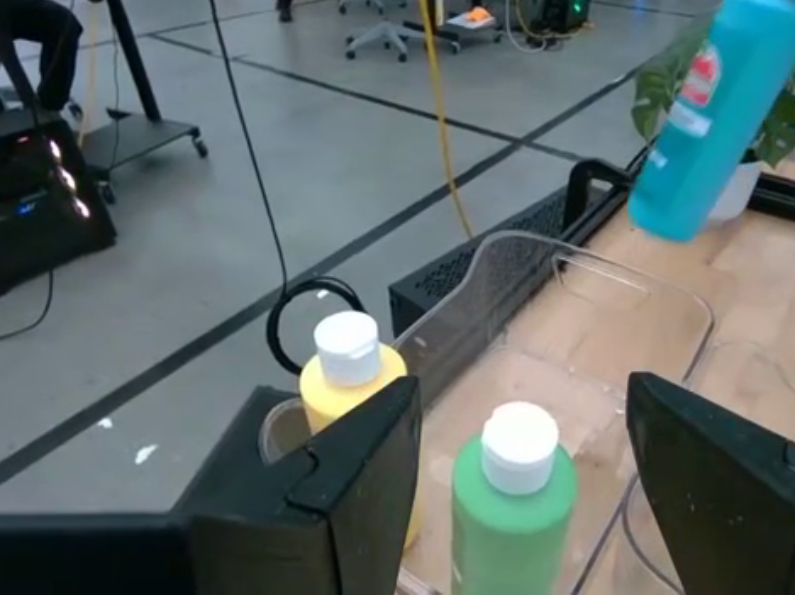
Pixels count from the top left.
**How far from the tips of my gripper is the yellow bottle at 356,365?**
13.8 centimeters

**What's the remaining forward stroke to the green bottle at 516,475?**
6.3 centimeters

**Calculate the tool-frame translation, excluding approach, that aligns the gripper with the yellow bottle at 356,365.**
5.8 centimeters left / 5.3 centimeters down

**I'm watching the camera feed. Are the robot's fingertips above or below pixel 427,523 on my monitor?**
above

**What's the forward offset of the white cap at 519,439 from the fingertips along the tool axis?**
6.8 centimeters

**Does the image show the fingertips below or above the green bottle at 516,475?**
above

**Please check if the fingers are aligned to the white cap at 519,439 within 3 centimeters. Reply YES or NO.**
NO

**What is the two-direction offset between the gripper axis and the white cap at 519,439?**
0.7 centimeters right / 5.9 centimeters down

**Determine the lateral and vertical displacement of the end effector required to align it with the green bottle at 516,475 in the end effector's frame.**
0.6 centimeters right / 7.0 centimeters down

